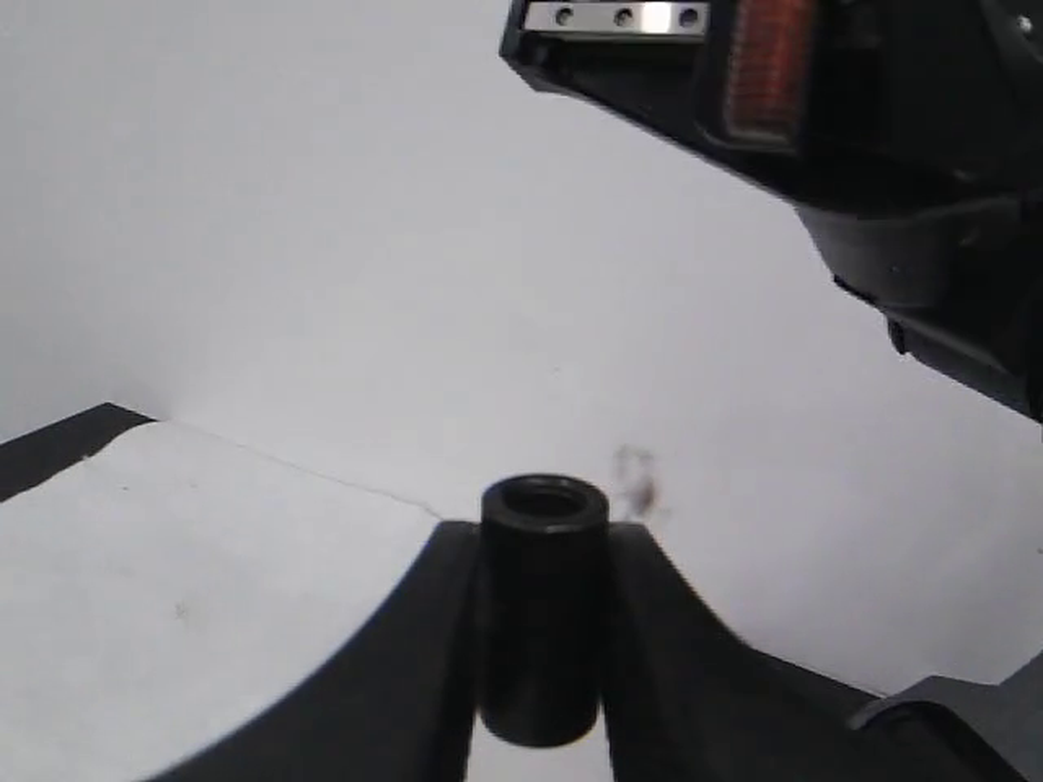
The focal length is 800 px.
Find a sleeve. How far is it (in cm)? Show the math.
Pixel: (543, 636)
Edges: (545, 474), (545, 746)
Size in the image = 746 - 474 = 272 px
Real size: about 3.6 cm
Depth = focal length * real size / size in the image = 800 * 3.6 / 272 = 10.6 cm
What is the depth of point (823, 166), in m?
0.155
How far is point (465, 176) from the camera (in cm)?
61.6
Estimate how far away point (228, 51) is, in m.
0.632
